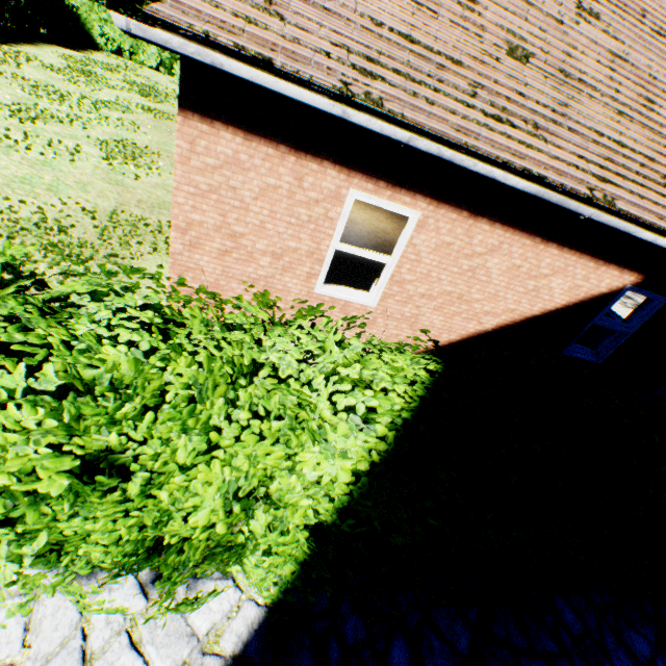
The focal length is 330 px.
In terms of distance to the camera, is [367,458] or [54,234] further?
[54,234]

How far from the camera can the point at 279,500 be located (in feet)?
5.86

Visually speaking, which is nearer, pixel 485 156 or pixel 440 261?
pixel 485 156

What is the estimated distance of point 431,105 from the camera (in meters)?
3.79

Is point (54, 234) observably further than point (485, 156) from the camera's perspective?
Yes

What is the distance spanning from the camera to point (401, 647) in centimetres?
287

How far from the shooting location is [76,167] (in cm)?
802

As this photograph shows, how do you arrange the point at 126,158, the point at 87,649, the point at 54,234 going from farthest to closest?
the point at 126,158, the point at 54,234, the point at 87,649

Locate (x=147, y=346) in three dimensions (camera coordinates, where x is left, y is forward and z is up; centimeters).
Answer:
(100, 179, -7)

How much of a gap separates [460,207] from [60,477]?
4847mm

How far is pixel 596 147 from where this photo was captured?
182 inches

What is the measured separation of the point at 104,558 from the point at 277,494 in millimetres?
1099

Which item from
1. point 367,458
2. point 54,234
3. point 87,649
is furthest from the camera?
point 54,234

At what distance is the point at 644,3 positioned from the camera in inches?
233

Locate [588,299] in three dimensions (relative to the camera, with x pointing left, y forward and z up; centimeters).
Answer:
(-438, 571, 58)

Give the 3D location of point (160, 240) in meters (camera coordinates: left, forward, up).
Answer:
(3.46, 6.70, 1.85)

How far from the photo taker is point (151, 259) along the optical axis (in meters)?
6.09

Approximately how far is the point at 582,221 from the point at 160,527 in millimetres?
6051

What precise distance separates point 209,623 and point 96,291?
2.67m

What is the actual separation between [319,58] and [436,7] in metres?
2.02

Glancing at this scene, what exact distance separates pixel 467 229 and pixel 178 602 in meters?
5.22

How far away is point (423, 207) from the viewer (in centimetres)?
449

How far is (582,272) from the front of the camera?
5.36 m
